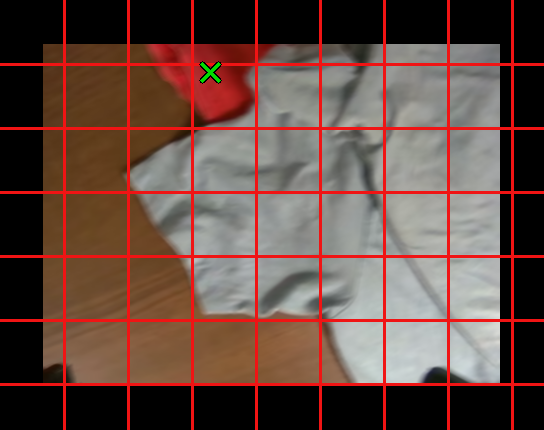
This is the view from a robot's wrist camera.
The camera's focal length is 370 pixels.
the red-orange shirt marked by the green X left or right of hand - Left.
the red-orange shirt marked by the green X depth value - 27 cm.
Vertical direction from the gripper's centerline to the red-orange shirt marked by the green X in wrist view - Up.
